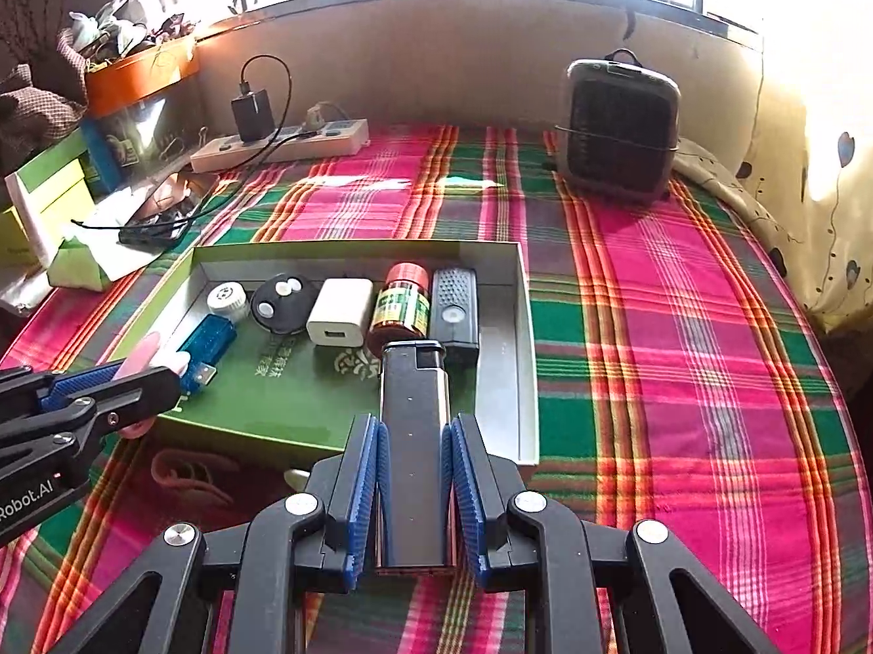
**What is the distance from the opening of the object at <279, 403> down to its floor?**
around 3.3 centimeters

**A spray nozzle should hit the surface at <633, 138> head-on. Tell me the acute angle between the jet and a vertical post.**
around 85°

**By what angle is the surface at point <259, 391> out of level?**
around 0°

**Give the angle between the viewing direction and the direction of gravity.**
around 44°

